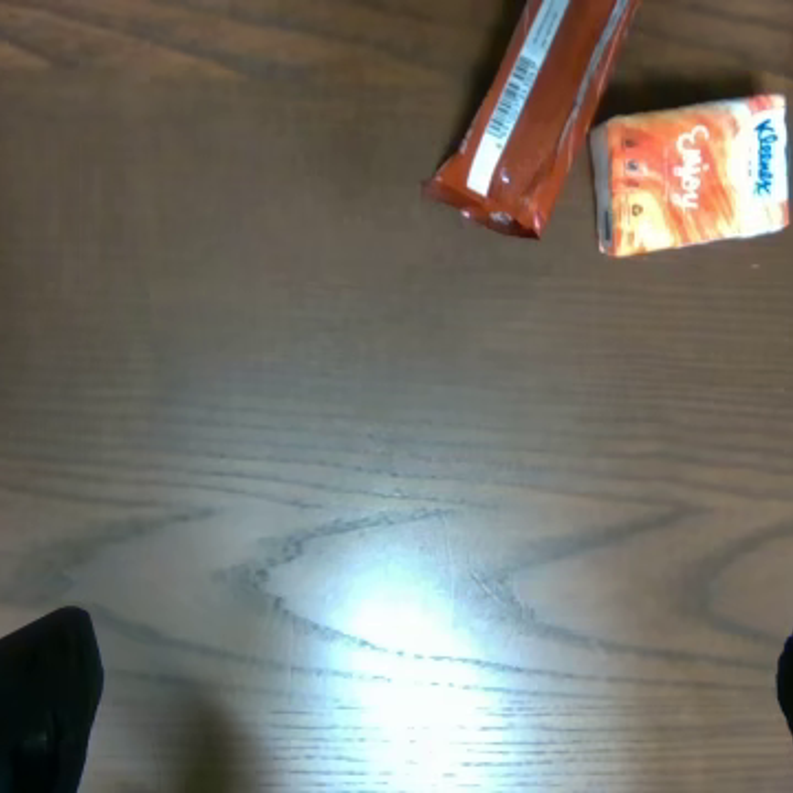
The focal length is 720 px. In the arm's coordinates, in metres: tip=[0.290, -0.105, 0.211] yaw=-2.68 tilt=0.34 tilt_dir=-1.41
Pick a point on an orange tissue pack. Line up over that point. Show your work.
Orange tissue pack: at (692, 161)
Going straight down, the gripper lands at: (383, 406)
Offset right in the image: about 0.119 m
Offset up in the image: about 0.100 m
Image right, in the arm's axes = (cos(yaw), sin(yaw)) = (cos(-2.68), sin(-2.68)) = (-0.895, -0.445)
Image up, in the arm's axes = (-sin(yaw), cos(yaw)) = (0.445, -0.895)
Move = offset right * image right + offset up * image up = 0.119 * (-0.895, -0.445) + 0.100 * (0.445, -0.895) = (-0.062, -0.142) m
Goal = tip + move = (0.290, -0.105) + (-0.062, -0.142) = (0.228, -0.247) m
Distance to move = sqrt((-0.062)^2 + (-0.142)^2) = 0.155 m
Lined up before the move (within 0.02 m)? 0.155 >= 0.02, so no
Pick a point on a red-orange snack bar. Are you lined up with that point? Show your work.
Red-orange snack bar: at (498, 179)
Going straight down, the gripper lands at: (383, 406)
Offset right in the image: about 0.045 m
Offset up in the image: about 0.094 m
Image right, in the arm's axes = (cos(yaw), sin(yaw)) = (cos(-2.68), sin(-2.68)) = (-0.895, -0.445)
Image up, in the arm's axes = (-sin(yaw), cos(yaw)) = (0.445, -0.895)
Move = offset right * image right + offset up * image up = 0.045 * (-0.895, -0.445) + 0.094 * (0.445, -0.895) = (0.002, -0.104) m
Goal = tip + move = (0.290, -0.105) + (0.002, -0.104) = (0.292, -0.209) m
Distance to move = sqrt(0.002^2 + (-0.104)^2) = 0.104 m
Lined up (within 0.02 m)? 0.104 >= 0.02, so no
